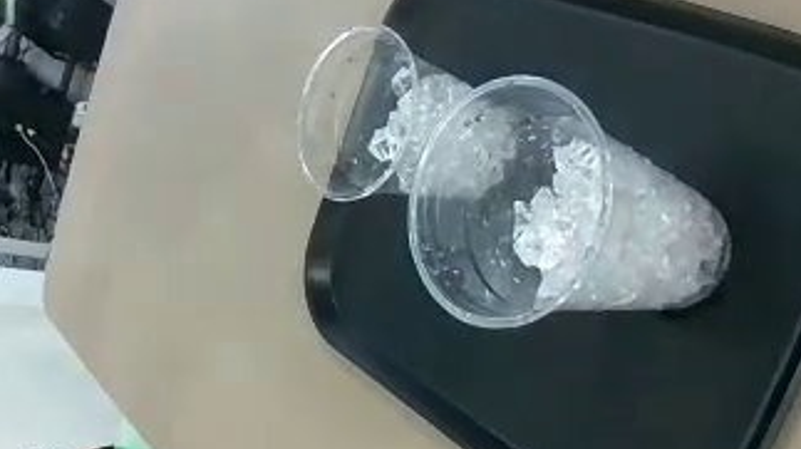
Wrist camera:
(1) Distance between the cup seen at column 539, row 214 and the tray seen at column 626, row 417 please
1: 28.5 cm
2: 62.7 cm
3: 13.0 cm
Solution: 3
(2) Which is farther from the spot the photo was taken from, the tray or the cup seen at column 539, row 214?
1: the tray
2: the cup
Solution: 1
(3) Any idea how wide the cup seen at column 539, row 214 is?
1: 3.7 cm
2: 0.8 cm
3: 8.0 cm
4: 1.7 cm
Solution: 3
